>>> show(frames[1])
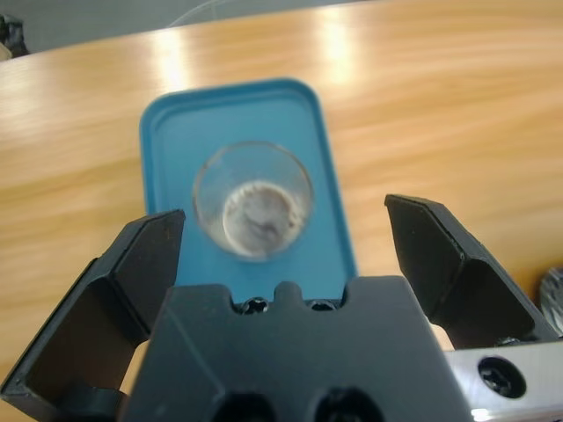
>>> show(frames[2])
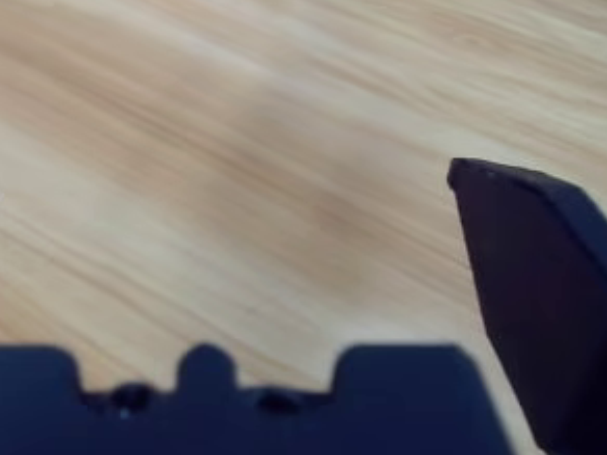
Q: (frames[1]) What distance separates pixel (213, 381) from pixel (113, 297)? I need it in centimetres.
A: 5.0
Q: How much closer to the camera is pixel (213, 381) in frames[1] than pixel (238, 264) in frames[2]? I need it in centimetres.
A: 25.3
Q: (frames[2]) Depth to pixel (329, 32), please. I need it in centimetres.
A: 30.9
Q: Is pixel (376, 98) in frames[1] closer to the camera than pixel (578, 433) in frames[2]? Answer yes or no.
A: no
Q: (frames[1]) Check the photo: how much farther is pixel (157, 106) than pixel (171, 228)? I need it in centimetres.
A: 14.2
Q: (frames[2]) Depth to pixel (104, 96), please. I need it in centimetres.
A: 30.8
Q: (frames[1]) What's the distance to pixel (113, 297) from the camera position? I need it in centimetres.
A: 7.5
